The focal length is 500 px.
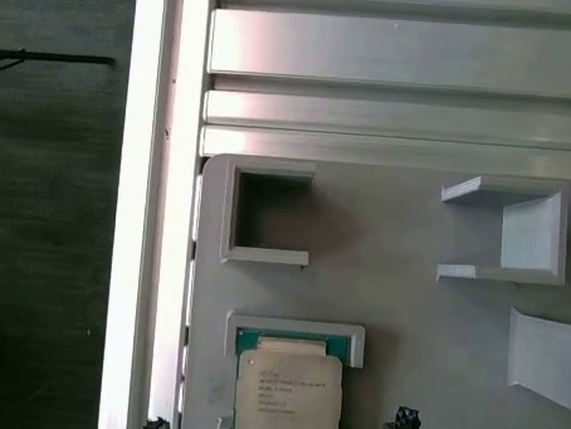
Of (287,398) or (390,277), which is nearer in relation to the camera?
(287,398)

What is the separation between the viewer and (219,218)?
0.735 feet

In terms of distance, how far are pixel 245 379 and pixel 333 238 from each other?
72mm

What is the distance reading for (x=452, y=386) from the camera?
0.222m

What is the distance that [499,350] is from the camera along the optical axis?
22.4cm

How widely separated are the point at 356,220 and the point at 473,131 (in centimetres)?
7.0

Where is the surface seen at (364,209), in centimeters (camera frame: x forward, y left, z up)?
(22.7, -3.5, 0.2)

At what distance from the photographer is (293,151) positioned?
9.25 inches

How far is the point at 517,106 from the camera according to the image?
241 millimetres

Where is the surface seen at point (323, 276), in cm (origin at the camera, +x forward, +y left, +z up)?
(22.3, -1.7, -2.8)

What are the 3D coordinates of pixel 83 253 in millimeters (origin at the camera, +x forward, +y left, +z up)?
(1046, 437, -84)

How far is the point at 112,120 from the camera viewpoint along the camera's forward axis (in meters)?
1.074

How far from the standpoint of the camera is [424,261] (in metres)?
0.226

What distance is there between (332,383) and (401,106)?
0.129m

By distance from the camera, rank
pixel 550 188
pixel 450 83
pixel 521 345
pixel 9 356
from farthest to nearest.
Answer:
pixel 9 356
pixel 450 83
pixel 521 345
pixel 550 188

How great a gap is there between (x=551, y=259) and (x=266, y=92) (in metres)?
0.139

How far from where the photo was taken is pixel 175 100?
0.236 m

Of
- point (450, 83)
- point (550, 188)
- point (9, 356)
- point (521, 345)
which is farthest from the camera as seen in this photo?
point (9, 356)

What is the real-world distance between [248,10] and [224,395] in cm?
18.1

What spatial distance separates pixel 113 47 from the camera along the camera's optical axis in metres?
1.091

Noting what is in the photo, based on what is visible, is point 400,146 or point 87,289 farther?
point 87,289

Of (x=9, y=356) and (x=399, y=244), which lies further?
(x=9, y=356)

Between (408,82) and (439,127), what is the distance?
2.6cm
